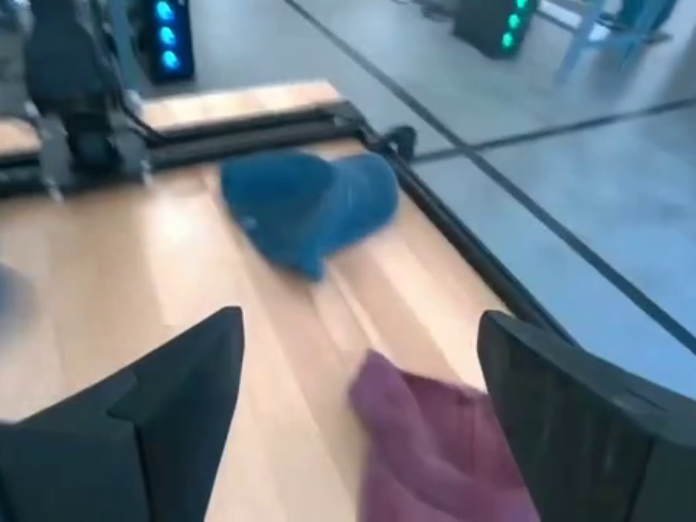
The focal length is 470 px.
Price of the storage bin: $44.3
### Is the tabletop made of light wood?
Yes, it looks like light-coloured wood.

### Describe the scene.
A dark gripper reaches over a light wooden tabletop with a blue item and a maroon cloth-like item on it. Black bars run along the table's edges, and beyond it is a grey floor with dark lines. Some equipment with glowing lights stands in the background, and the picture is blurry.

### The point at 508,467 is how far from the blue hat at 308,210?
Around 31.1cm.

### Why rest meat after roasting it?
Resting helps the meat keep its juices when it is cut.

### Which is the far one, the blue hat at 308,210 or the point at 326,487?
The blue hat at 308,210.

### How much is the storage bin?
$44.3

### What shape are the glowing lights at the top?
They look like small round dots.

